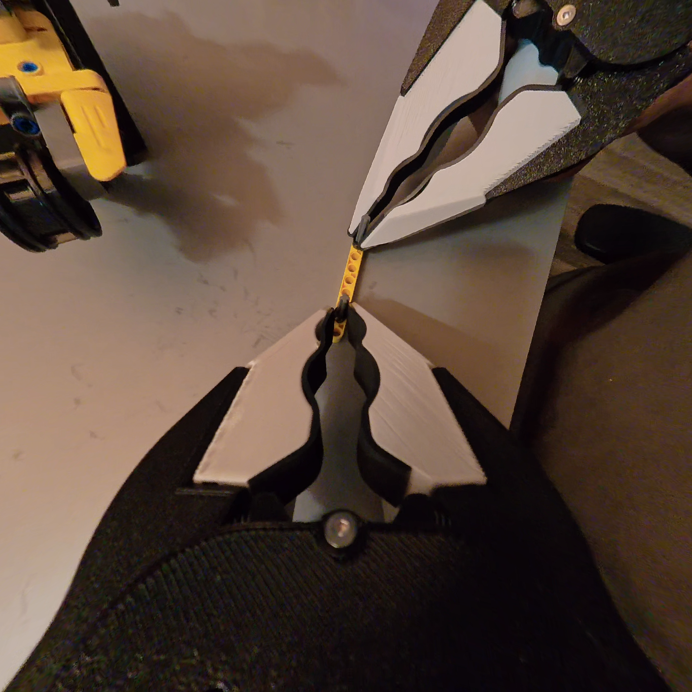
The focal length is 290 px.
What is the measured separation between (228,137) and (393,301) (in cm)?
15.5

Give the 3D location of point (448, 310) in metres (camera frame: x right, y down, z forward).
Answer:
(0.062, -0.022, 0.176)

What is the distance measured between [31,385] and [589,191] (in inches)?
70.92

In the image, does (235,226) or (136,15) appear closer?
(235,226)

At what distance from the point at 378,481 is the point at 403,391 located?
2.7 cm

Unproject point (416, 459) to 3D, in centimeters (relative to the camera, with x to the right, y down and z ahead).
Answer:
(1.7, 2.7, 6.8)

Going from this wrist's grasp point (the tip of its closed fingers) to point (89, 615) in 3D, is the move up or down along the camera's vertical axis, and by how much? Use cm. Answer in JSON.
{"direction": "down", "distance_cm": 5.6}

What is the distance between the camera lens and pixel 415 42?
24.3 cm

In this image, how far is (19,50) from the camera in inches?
3.96

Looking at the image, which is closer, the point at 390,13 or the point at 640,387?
the point at 640,387

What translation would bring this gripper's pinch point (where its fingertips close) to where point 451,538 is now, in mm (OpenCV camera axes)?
(19, 48, -101)

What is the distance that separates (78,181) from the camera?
0.10m

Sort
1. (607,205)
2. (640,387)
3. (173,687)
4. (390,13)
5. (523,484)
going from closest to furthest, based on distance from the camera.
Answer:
(173,687) < (523,484) < (640,387) < (390,13) < (607,205)

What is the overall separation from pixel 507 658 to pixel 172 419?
0.15m

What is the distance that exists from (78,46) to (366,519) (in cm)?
24.8

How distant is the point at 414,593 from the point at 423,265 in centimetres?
16.9

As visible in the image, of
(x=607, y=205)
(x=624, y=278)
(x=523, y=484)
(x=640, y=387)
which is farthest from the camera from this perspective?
(x=607, y=205)

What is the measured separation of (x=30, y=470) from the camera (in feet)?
0.42

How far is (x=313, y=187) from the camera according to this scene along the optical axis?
189mm

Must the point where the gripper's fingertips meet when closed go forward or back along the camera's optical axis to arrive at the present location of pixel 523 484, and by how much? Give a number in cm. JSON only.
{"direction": "back", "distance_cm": 8.9}

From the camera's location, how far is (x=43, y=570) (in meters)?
0.12

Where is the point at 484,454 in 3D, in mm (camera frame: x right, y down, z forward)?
(33, 26, 70)

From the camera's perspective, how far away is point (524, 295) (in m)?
0.18

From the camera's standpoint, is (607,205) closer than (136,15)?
No

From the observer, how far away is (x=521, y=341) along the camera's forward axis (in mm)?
175

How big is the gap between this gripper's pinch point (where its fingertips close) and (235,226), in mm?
90

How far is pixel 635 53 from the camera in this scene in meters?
0.10
